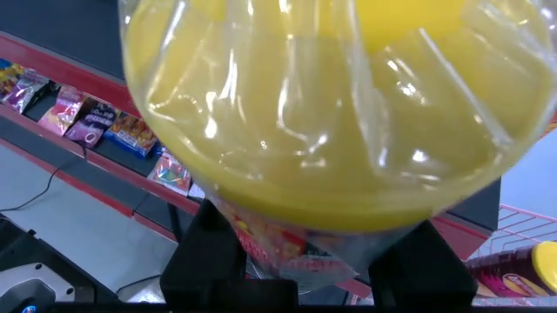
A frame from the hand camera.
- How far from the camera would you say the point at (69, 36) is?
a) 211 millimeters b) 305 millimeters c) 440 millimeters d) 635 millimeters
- c) 440 millimeters
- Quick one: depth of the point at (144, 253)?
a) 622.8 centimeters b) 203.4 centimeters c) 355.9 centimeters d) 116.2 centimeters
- d) 116.2 centimeters
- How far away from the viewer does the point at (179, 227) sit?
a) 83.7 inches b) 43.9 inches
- b) 43.9 inches
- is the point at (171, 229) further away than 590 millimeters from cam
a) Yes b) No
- a) Yes
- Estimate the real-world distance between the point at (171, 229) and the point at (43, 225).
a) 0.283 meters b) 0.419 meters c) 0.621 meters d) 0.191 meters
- c) 0.621 meters
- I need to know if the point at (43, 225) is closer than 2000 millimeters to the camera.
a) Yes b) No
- a) Yes
